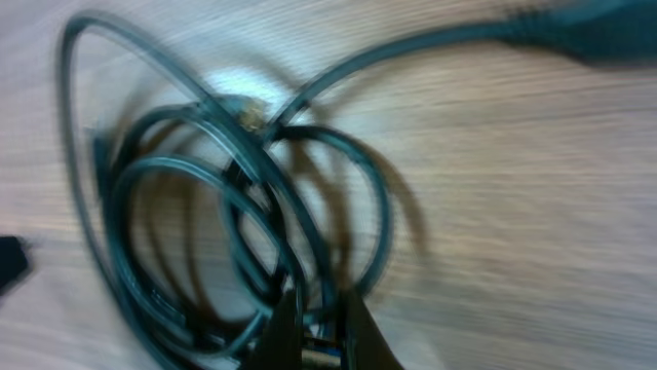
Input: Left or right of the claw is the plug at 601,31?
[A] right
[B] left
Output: A
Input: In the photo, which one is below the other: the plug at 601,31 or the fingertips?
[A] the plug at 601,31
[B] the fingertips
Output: B
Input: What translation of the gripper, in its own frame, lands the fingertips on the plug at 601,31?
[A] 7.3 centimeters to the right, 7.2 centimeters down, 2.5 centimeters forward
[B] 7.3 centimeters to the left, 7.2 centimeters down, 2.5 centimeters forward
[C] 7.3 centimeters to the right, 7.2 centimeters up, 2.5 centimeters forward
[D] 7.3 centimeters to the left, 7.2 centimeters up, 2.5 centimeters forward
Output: C
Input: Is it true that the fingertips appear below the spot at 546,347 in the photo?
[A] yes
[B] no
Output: B
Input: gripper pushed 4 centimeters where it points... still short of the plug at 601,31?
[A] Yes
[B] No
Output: B
